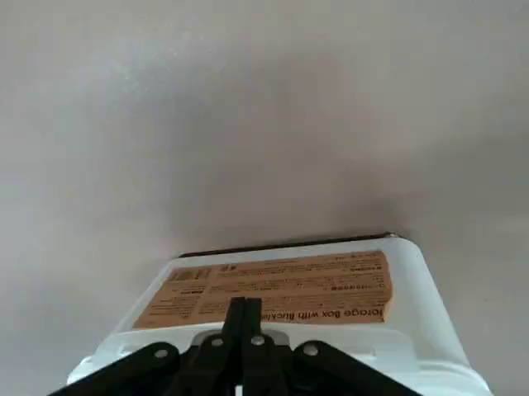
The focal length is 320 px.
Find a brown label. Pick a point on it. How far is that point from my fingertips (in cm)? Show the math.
Where the fingertips would meet: pixel (248, 311), depth ≈ 15.6 cm
Brown label: pixel (329, 289), depth ≈ 18.2 cm
Ahead = object depth - fingertip depth = 18.2 - 15.6 = 2.6 cm
Right of the fingertips ≈ 4.5 cm
Down from the fingertips ≈ -0.3 cm
Total distance = sqrt(ahead^2 + right^2 + down^2) = sqrt(2.6^2 + 4.5^2 + (-0.3)^2) = 5.2 cm
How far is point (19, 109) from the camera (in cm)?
23.1
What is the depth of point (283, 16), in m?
0.171
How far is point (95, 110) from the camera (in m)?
0.220
